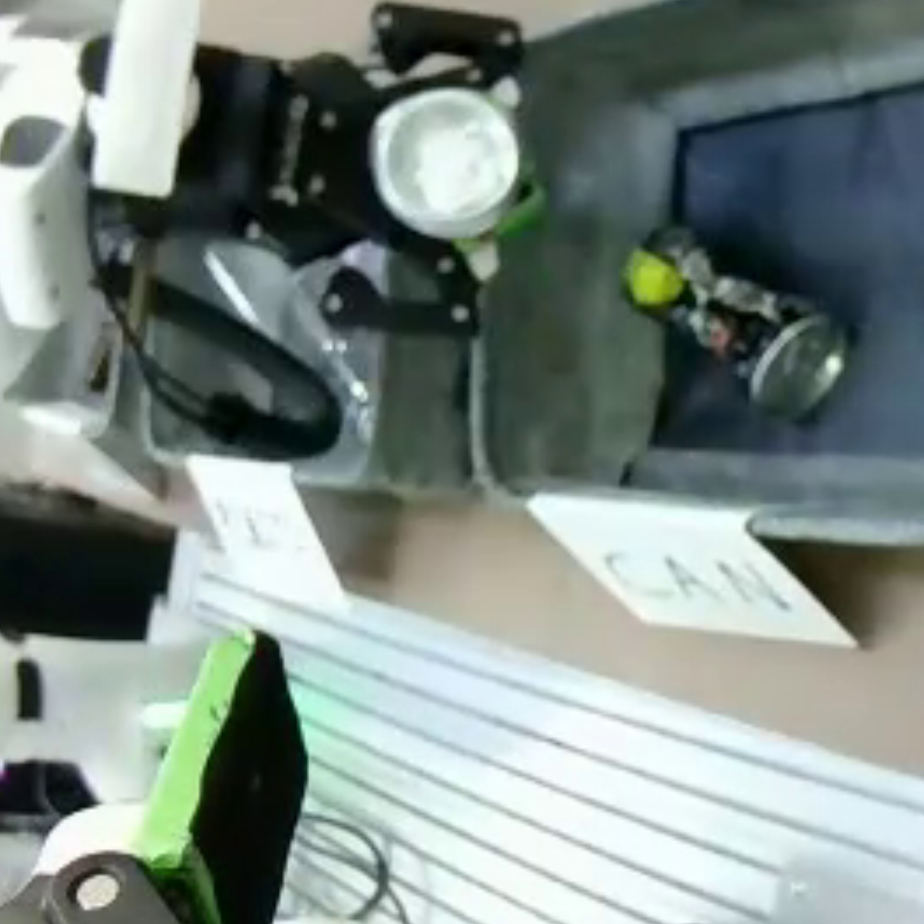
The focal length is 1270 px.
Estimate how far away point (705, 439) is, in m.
0.607
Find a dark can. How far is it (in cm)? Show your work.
Pixel: (782, 341)
Edge pixels: (642, 248), (832, 391)
Size in the image = √((832 − 642)² + (391 − 248)²) = 238 px
Real size ≈ 11.3 cm
Distance = focal length × real size / size in the image = 1270 × 11.3 / 238 = 60.3 cm
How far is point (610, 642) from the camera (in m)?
0.629
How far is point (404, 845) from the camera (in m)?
0.817
